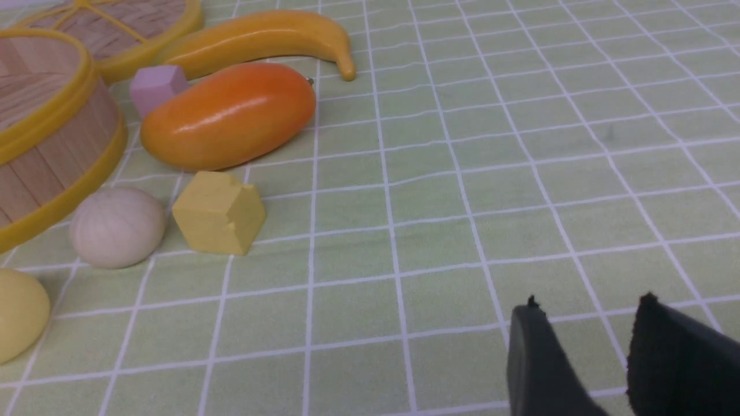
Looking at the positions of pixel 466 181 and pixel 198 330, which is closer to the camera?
pixel 198 330

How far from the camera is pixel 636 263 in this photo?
0.882 ft

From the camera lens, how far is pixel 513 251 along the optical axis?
0.929 feet

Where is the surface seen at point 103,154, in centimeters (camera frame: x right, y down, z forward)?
(-19.4, -4.4, 36.8)

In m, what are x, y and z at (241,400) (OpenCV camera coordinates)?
(-0.063, 0.082, 0.237)

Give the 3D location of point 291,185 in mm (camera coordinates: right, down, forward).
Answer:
(-59, -21, 344)

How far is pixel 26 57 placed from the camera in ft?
1.432

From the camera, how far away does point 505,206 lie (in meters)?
0.309

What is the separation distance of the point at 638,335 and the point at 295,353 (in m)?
0.177

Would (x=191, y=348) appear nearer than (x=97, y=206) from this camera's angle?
Yes

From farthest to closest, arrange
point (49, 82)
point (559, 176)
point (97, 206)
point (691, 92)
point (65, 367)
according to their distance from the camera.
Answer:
point (49, 82) > point (691, 92) > point (559, 176) > point (97, 206) > point (65, 367)

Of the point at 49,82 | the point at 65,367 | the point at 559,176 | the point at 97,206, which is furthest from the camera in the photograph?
the point at 49,82

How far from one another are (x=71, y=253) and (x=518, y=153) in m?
0.285

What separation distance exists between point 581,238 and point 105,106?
13.13 inches

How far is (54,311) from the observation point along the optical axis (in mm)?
287

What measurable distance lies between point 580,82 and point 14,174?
0.384 meters

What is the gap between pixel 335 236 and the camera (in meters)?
0.306

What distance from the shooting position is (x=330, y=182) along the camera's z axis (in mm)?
341

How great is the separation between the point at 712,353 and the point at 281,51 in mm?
444

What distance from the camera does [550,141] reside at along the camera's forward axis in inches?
13.65

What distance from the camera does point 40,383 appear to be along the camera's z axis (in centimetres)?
25.5

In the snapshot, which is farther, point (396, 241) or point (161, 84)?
point (161, 84)

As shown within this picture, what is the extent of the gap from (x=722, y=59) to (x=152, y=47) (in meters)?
0.477
